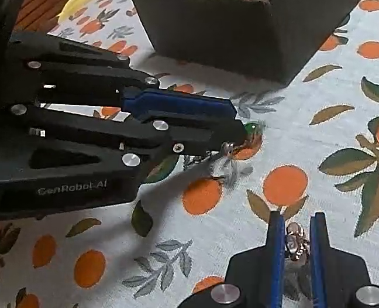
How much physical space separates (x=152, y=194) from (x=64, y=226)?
0.204 feet

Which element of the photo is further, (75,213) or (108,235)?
(75,213)

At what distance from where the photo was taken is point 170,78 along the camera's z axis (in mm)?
261

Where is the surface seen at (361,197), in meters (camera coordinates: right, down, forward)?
(0.073, 0.020, 0.141)

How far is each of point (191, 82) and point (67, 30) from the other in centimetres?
28.2

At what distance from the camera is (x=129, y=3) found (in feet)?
1.37

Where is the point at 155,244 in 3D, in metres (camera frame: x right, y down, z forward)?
(-0.018, 0.043, 0.171)

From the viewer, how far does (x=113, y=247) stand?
0.18 metres

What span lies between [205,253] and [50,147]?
3.14 inches

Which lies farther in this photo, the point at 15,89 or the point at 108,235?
the point at 108,235

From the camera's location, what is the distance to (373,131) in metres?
0.16

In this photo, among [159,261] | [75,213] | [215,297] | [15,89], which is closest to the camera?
[215,297]

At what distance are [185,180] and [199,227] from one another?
0.03 m

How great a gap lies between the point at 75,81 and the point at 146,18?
112 millimetres

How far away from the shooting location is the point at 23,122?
5.15 inches

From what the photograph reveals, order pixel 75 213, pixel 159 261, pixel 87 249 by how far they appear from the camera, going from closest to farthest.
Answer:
1. pixel 159 261
2. pixel 87 249
3. pixel 75 213

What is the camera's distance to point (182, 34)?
0.797 feet

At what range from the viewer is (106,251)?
0.18 metres

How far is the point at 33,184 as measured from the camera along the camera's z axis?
0.11 meters

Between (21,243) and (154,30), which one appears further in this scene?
(154,30)

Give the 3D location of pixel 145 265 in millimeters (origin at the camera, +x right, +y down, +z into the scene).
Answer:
(-23, 52, 166)

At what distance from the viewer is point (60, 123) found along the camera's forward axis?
135mm

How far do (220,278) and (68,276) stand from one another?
8.7cm
